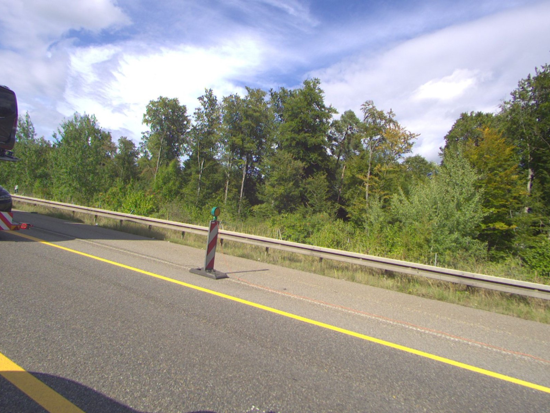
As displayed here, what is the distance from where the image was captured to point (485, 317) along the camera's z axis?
692cm

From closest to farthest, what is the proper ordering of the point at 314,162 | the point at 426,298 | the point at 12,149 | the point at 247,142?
1. the point at 426,298
2. the point at 12,149
3. the point at 314,162
4. the point at 247,142

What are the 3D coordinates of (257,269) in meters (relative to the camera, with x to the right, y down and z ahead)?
(-0.46, 1.63, 9.02)

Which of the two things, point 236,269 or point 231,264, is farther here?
point 231,264

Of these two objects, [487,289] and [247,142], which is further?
[247,142]

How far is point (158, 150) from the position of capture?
79426 mm

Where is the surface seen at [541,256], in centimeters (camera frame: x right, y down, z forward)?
(1348, 243, 1741)

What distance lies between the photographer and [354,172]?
178 feet

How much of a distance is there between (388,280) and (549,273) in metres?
13.0

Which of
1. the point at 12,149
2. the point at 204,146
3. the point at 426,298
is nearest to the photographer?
the point at 426,298

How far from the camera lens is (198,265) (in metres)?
8.51

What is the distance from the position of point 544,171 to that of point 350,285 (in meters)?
47.0

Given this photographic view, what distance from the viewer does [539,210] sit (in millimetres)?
41703

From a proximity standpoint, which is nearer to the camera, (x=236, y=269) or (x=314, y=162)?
(x=236, y=269)

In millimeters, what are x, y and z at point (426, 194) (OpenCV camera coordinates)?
(11158, -805, 25336)

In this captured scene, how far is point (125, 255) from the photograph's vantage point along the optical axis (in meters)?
8.63

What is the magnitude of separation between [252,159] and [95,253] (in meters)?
61.5

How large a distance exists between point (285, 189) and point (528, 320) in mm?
37872

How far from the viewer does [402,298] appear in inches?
302

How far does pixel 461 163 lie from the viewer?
2485 cm

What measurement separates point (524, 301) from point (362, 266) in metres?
3.91

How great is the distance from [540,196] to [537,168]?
3875mm

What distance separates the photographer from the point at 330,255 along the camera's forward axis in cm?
1013
